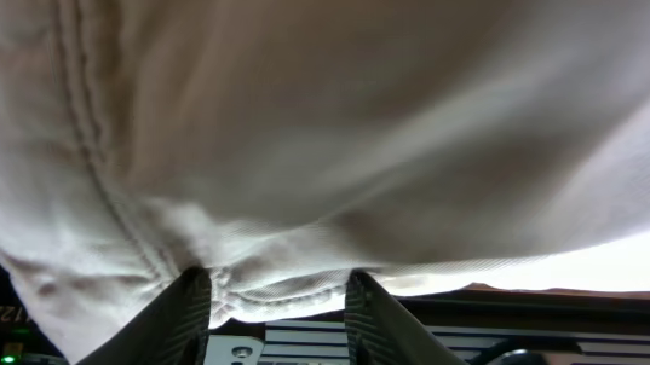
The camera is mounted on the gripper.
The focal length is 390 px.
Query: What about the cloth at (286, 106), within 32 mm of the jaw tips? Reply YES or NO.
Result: NO
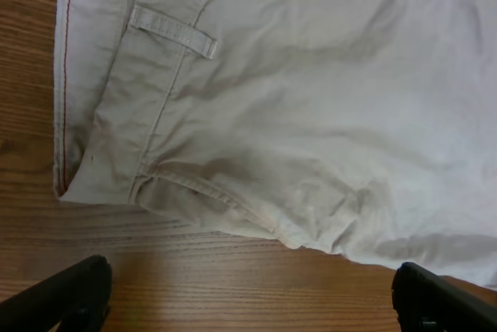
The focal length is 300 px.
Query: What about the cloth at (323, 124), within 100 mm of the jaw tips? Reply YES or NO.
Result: NO
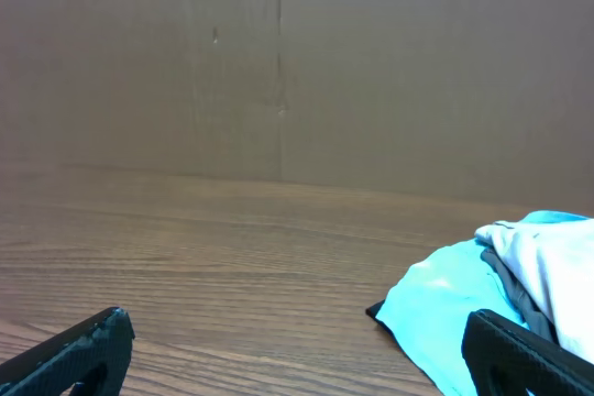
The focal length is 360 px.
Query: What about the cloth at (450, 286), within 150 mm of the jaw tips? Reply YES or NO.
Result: NO
